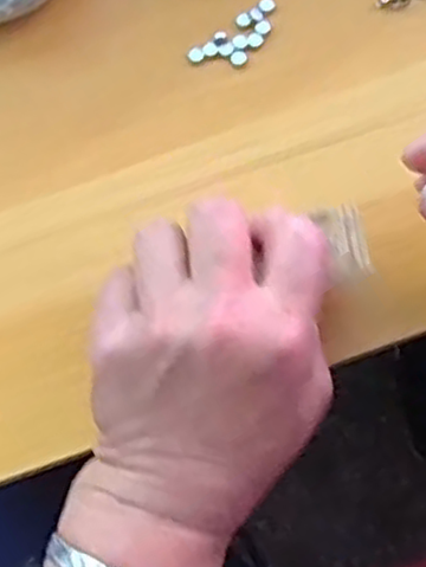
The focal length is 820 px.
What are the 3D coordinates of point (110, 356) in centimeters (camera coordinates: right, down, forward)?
(-3.5, 2.5, 28.1)

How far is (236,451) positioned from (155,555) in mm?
45

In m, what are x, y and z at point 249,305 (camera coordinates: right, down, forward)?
(0.012, 0.008, 0.276)

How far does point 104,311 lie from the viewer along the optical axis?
11.54 inches

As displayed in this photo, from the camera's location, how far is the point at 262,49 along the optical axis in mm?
380

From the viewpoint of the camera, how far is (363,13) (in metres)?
0.38

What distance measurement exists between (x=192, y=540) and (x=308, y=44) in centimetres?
22.5

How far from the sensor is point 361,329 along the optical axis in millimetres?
359

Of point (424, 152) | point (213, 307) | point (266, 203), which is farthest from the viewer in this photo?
point (266, 203)

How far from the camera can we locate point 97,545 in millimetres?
280

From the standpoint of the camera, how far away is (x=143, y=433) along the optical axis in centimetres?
28.6

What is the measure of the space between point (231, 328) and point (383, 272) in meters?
0.12

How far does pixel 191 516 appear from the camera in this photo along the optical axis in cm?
28.4

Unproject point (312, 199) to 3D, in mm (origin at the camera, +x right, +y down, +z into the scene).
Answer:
(42, -35, 351)

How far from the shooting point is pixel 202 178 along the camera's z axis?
365 millimetres

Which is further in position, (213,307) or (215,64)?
(215,64)

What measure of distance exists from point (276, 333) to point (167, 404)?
4.5cm

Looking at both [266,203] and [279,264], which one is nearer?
[279,264]

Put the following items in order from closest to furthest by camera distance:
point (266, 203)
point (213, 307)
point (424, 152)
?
1. point (213, 307)
2. point (424, 152)
3. point (266, 203)

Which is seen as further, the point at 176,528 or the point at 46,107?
the point at 46,107

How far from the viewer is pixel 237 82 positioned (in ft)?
1.23

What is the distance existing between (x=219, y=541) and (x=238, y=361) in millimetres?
70

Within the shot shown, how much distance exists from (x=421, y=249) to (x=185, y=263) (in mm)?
118
